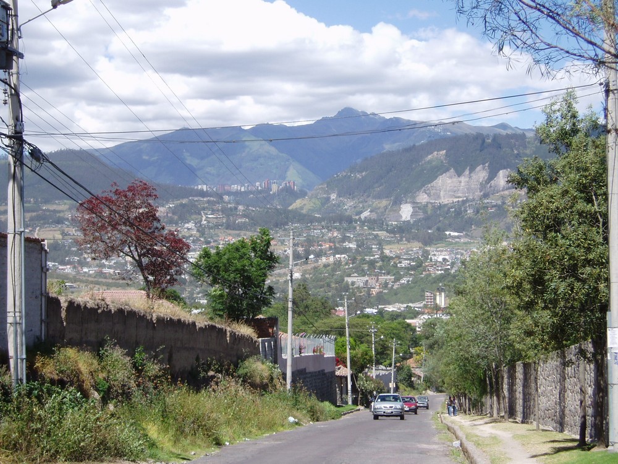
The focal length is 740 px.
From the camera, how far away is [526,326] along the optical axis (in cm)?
1823

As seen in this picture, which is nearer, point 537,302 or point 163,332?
point 537,302

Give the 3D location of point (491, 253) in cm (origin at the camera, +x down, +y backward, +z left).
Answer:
(91, -3081, -757)

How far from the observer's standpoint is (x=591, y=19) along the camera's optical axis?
922 cm

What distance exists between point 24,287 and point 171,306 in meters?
13.8

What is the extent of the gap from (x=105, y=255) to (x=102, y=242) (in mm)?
591

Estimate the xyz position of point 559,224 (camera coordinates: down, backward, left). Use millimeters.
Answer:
(-155, -14898, -5021)

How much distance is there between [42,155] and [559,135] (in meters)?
11.0

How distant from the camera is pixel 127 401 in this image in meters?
18.2

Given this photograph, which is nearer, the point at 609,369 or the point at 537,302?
the point at 609,369

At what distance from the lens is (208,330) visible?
91.8 feet

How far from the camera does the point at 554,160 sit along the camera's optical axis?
1684 centimetres

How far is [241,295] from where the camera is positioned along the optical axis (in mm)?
42406

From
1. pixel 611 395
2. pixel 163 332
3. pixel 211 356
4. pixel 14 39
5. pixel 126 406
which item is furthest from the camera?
pixel 211 356

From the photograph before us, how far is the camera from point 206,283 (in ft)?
114

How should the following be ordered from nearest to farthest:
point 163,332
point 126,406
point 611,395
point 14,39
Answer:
point 611,395, point 14,39, point 126,406, point 163,332

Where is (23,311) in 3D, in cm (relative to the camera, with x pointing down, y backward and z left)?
(143, -1338, 513)

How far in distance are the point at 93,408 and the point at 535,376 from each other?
1659cm

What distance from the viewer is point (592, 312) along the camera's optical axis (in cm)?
1419

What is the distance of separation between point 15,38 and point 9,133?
1.95m

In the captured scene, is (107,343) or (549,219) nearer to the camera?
(549,219)

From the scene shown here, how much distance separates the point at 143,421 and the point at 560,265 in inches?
386

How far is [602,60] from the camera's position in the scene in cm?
939
